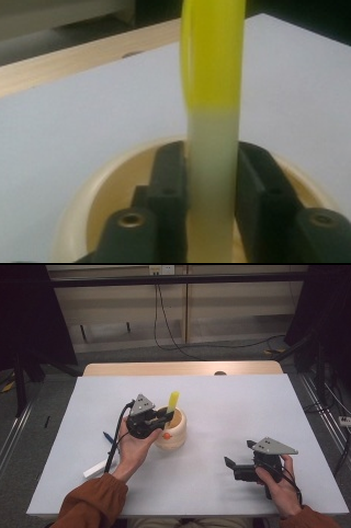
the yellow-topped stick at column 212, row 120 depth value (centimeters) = 9
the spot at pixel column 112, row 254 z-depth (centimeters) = 6
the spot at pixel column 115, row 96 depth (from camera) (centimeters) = 33
